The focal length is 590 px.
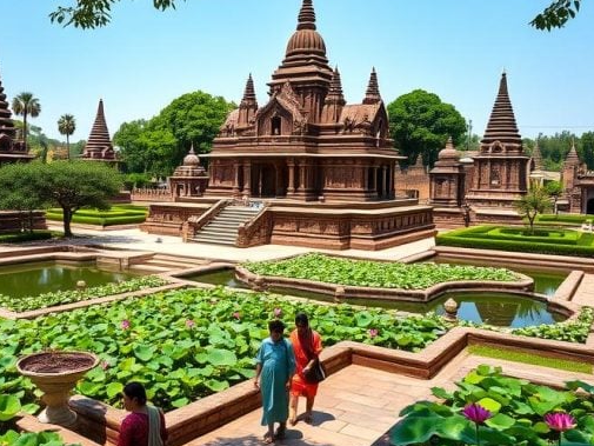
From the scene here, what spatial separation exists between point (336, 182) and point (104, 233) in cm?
1297

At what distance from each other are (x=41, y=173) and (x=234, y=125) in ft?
36.2

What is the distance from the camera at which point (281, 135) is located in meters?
30.7

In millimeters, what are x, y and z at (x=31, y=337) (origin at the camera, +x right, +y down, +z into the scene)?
(-4526, 1940, 9744)

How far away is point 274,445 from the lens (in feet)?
21.7

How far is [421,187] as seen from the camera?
52.4 meters

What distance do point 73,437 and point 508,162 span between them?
43485 millimetres

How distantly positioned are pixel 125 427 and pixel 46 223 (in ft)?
105

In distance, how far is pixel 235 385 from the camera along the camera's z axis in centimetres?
779

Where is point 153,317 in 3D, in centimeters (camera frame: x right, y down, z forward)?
(-283, 184, 1144)

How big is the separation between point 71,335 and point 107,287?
5.70 m

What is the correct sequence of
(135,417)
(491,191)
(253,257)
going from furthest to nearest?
(491,191) → (253,257) → (135,417)

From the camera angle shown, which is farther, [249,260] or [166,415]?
[249,260]

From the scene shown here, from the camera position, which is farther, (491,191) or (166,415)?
(491,191)

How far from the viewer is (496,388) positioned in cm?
699

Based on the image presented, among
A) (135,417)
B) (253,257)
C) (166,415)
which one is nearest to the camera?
(135,417)

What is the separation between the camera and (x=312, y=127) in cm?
3108

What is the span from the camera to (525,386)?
717 cm

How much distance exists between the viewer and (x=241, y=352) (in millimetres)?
9117

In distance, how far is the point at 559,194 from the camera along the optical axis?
5923 centimetres

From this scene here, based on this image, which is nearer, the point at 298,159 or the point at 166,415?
the point at 166,415

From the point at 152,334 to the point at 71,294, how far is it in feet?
16.2

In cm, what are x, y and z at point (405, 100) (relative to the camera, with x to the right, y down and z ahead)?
(1284, -1481, 7212)
